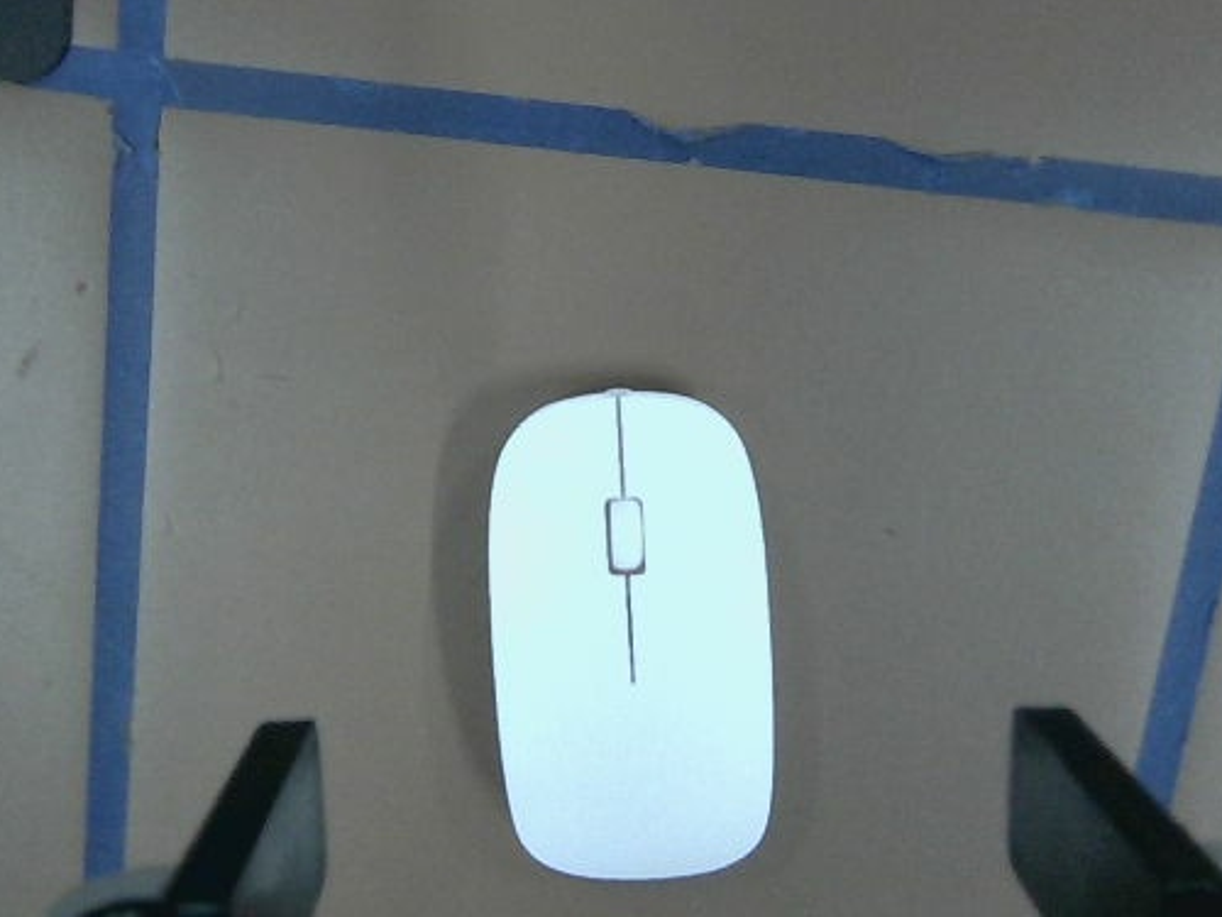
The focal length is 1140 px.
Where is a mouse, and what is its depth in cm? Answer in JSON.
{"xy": [626, 536], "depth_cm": 23.3}
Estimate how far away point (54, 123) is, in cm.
24.1
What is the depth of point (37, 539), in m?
0.260
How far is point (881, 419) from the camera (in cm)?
24.7
